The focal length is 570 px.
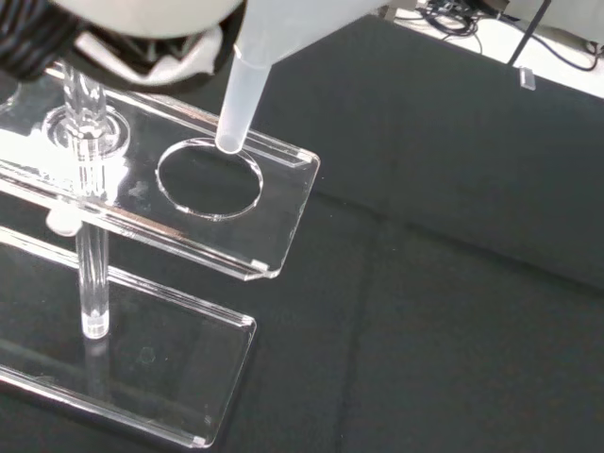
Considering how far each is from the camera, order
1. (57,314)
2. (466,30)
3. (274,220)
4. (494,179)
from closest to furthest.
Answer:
(274,220)
(57,314)
(494,179)
(466,30)

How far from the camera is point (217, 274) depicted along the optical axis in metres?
0.437

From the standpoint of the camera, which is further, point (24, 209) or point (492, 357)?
point (492, 357)

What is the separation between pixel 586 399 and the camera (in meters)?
0.460

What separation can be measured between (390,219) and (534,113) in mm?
292

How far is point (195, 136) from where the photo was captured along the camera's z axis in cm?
25.5

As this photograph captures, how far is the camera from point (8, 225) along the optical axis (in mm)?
415

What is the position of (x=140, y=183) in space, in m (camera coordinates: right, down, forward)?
(-0.067, -0.018, 0.236)

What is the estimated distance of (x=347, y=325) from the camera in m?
0.441

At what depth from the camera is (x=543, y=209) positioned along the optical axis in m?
0.588

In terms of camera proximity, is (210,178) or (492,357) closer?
(210,178)

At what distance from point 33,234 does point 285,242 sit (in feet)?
0.850

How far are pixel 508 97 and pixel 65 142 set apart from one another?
23.23 inches

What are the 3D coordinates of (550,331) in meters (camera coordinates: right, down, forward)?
(0.208, 0.088, 0.492)

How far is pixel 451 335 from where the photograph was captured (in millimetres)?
461

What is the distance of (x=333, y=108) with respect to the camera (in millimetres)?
599

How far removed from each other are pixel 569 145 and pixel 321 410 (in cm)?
46.0

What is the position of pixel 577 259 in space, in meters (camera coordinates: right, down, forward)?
(0.260, 0.030, 0.556)

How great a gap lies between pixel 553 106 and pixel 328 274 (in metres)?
0.423

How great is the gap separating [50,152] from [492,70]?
624 mm

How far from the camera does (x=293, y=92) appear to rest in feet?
1.957

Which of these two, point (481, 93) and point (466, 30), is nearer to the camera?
point (481, 93)

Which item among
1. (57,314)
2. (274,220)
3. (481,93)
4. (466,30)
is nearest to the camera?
(274,220)
